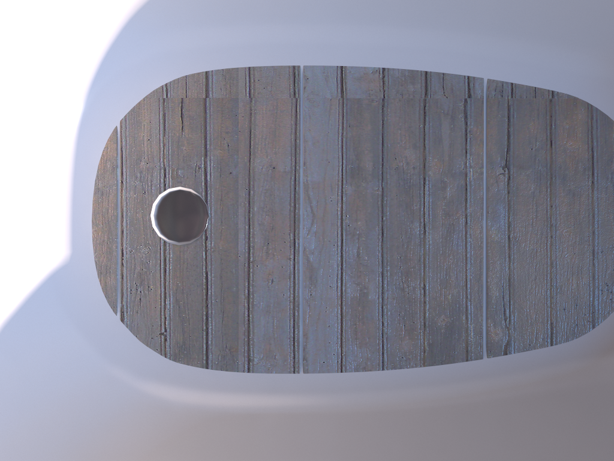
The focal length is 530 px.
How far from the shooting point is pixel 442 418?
105 cm

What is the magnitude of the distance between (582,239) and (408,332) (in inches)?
16.5

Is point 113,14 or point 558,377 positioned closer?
point 113,14

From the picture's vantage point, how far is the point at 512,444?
97 cm

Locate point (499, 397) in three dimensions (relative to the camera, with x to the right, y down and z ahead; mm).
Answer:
(392, 339, 1082)

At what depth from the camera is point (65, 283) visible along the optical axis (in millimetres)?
1103

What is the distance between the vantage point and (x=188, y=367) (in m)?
1.13

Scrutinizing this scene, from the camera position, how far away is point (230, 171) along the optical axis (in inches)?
44.5

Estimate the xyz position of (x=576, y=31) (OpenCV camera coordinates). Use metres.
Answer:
(0.53, -0.39, 1.04)

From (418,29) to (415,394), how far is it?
2.46 feet

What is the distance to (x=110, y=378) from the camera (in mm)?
1078

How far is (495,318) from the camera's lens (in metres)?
1.13

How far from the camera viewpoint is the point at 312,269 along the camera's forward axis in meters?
1.13

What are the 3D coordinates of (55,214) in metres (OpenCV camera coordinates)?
(-0.52, -0.03, 1.10)

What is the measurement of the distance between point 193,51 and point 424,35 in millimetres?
478

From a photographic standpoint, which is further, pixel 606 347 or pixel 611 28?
pixel 606 347

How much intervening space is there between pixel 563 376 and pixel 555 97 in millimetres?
584

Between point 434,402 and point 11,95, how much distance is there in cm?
102

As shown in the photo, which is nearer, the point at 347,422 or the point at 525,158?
the point at 347,422

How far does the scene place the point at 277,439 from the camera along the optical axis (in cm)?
102

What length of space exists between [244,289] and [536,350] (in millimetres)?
634
